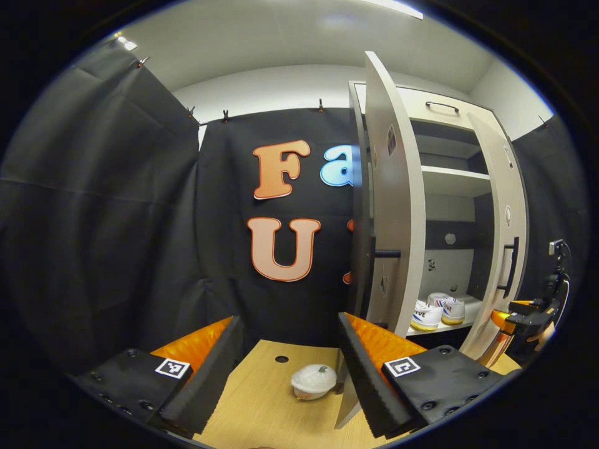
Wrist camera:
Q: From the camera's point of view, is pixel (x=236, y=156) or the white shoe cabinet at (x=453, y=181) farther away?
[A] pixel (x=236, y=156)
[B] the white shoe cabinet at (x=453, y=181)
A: A
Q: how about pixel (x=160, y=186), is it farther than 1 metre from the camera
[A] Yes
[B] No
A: B
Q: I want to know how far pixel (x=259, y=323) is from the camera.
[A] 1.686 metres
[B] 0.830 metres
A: B
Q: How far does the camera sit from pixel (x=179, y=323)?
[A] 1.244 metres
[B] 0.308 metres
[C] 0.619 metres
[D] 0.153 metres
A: C
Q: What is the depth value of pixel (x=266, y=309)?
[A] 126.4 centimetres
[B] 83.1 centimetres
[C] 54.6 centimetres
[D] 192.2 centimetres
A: B
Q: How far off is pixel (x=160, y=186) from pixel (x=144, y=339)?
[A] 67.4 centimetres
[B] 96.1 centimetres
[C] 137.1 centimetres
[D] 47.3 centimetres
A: A
